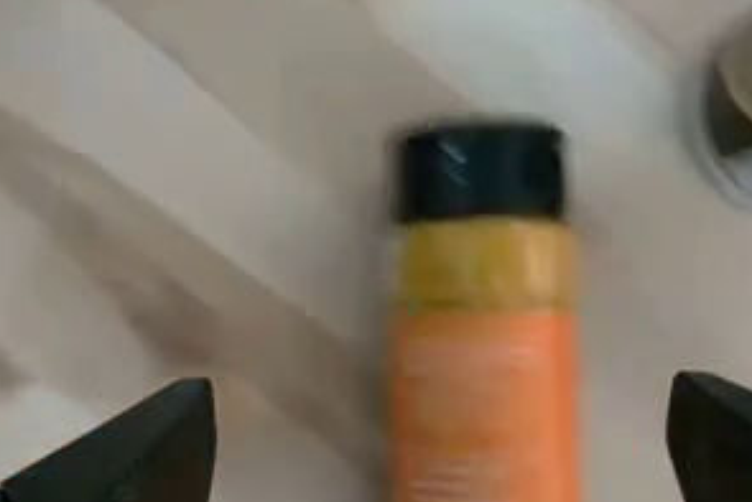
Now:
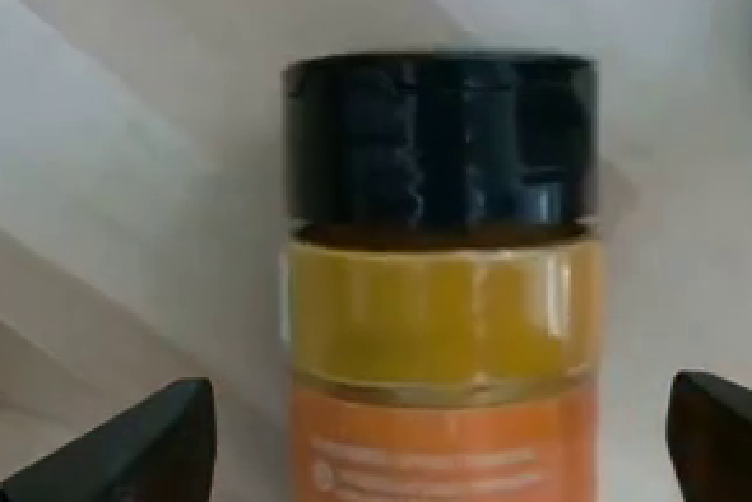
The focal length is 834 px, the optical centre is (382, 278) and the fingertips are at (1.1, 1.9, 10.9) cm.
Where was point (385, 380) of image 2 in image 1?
[446, 295]
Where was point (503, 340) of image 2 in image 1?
[512, 275]
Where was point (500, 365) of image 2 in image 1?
[511, 288]
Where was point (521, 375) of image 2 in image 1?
[523, 295]
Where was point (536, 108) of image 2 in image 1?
[532, 152]
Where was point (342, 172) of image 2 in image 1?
[423, 189]
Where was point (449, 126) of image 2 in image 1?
[484, 162]
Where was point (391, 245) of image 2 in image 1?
[451, 225]
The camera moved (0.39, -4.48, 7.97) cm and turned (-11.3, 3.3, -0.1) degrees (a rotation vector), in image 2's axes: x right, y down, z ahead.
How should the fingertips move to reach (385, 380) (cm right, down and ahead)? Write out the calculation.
Same point in image 1: (446, 295)
Lens distortion: small
With the camera's turn undone = (446, 295) rotated by (11.3, -3.3, 0.1) degrees = (398, 129)
Disparity in y = 129 - 380 = -251 px
Pixels from centre = 129 - 278 = -149 px
Depth = (focal length * move down - pixels from centre * move ahead) / disparity = (834 * (-4.48) - (-149) * 7.97) / (-251) = (-3736.32 - (-1187.53)) / (-251) = -2548.79 / (-251) = 10.2 cm
Right of the camera = (x - centre x) * depth / focal length = (385 - 382) * 10.2 / 834 = 0.0 cm
Down from the camera = (y - centre y) * depth / focal length = (380 - 278) * 10.2 / 834 = 1.2 cm
Offset = (right, down, depth) - fingertips = (0.0, 1.2, 10.2) - (1.1, 1.9, 10.9) = (-1.1, -0.7, -0.7) cm
Would the fingertips close on that exact spot? yes
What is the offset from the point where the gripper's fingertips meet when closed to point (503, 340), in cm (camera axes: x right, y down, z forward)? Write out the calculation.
Same point in image 1: (512, 275)
Lens distortion: small
With the camera's turn undone = (512, 275) rotated by (11.3, -3.3, 0.1) degrees = (465, 109)
Disparity in y = 109 - 340 = -231 px
Pixels from centre = 109 - 278 = -169 px
Depth = (focal length * move down - pixels from centre * move ahead) / disparity = (834 * (-4.48) - (-169) * 7.97) / (-231) = (-3736.32 - (-1346.93)) / (-231) = -2389.39 / (-231) = 10.3 cm
Right of the camera = (x - centre x) * depth / focal length = (503 - 382) * 10.3 / 834 = 1.5 cm
Down from the camera = (y - centre y) * depth / focal length = (340 - 278) * 10.3 / 834 = 0.8 cm
Offset = (right, down, depth) - fingertips = (1.5, 0.8, 10.3) - (1.1, 1.9, 10.9) = (0.4, -1.1, -0.6) cm
Would the fingertips close on that exact spot? maybe
